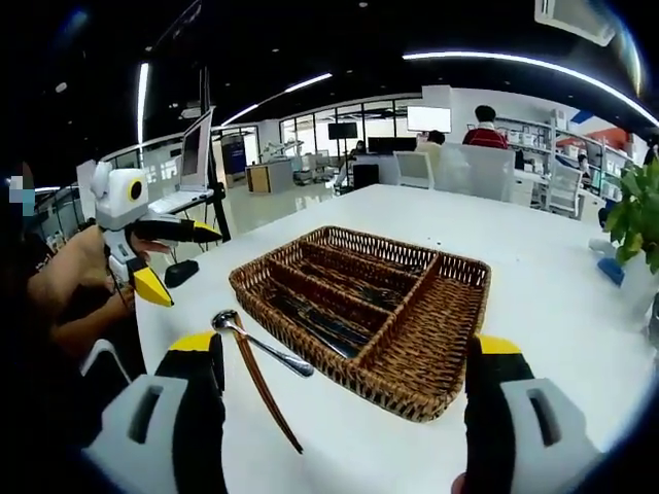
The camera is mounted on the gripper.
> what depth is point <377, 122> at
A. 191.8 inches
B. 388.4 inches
A
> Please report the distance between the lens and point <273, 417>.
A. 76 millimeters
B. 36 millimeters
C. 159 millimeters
C
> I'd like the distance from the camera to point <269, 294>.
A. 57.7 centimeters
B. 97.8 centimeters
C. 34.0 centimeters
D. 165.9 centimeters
C
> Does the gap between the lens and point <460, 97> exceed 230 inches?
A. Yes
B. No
B
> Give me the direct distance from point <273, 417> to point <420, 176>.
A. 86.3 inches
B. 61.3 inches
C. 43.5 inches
A
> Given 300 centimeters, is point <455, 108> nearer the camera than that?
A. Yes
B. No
B
